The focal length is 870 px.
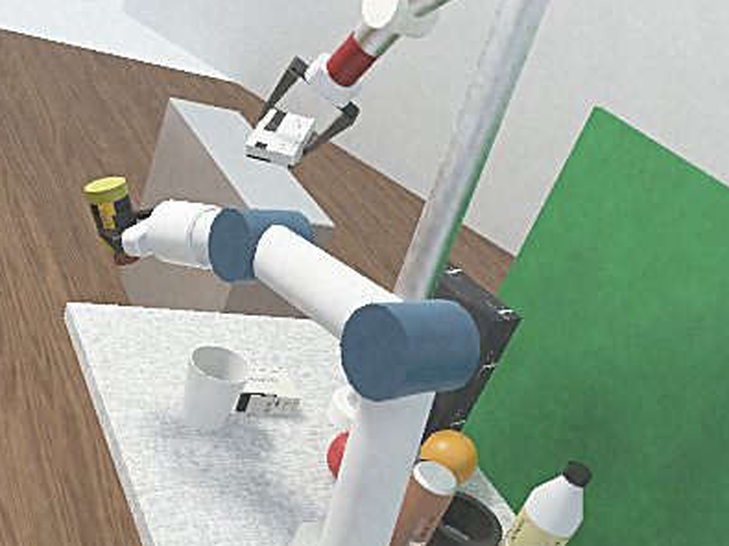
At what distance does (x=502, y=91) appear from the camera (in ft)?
3.36

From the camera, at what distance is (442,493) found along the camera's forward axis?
3.020 feet

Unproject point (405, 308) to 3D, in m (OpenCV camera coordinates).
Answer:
(0.029, 0.027, 0.638)

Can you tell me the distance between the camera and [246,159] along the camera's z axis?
2456mm

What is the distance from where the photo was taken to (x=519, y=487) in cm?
152.9

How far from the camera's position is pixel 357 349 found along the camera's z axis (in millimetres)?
650

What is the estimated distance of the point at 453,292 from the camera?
46.58 inches

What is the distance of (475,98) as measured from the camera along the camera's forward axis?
1030 mm

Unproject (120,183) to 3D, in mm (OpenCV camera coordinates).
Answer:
(-271, -99, 966)

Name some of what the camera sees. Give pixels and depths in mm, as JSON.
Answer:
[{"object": "box", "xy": [268, 391], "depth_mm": 1149}, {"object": "bottle", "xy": [111, 211], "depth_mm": 963}]

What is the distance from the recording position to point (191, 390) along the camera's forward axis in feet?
3.45
